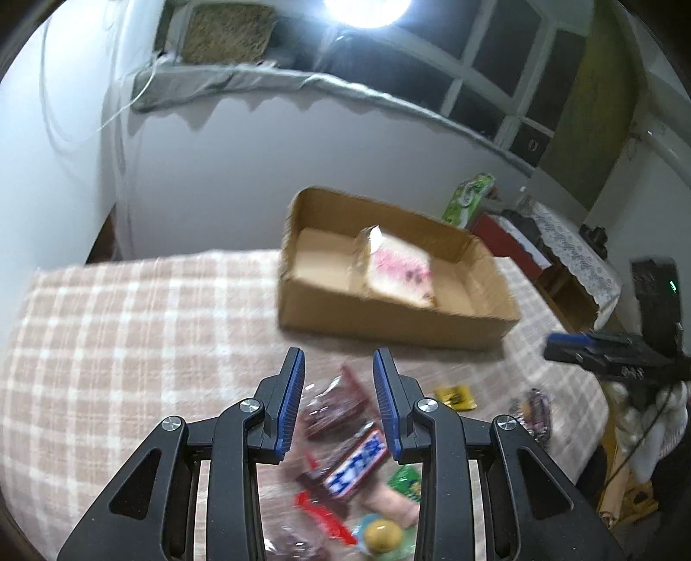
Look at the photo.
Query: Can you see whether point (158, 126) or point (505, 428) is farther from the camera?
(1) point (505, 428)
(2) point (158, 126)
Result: (2)
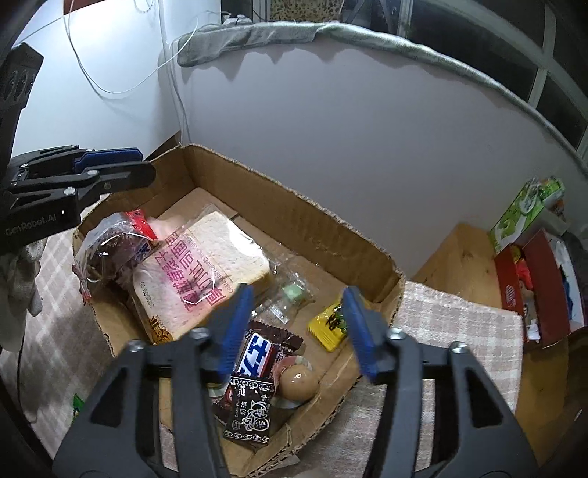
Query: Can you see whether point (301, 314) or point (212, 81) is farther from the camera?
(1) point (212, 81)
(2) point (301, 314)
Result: (1)
